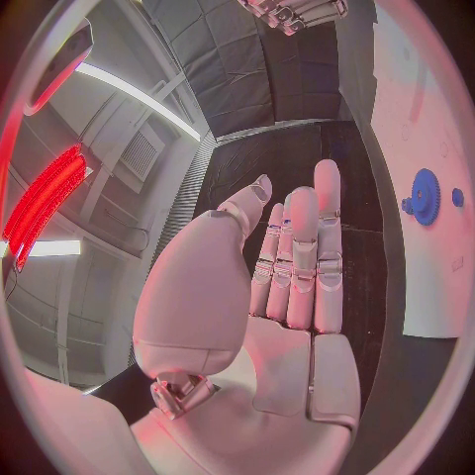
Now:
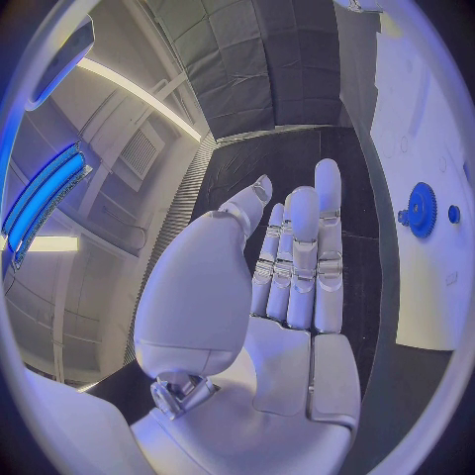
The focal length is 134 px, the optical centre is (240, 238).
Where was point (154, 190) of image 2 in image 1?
[156, 191]
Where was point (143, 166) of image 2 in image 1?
[144, 168]
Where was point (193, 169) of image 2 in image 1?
[194, 169]
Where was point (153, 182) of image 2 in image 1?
[154, 183]
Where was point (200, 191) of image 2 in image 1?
[201, 190]
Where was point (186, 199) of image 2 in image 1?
[187, 199]
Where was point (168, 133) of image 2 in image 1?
[168, 133]
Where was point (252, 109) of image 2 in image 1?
[252, 106]
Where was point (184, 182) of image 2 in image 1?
[185, 182]
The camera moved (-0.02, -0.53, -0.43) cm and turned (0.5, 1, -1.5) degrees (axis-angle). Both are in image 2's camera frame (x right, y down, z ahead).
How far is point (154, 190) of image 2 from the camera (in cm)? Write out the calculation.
Same point in image 1: (156, 191)
Lens distortion: too large to triangulate
Depth ≈ 154.9 cm
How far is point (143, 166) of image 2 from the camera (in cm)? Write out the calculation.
Same point in image 1: (144, 168)
Lens distortion: too large to triangulate
Depth ≈ 142.6 cm
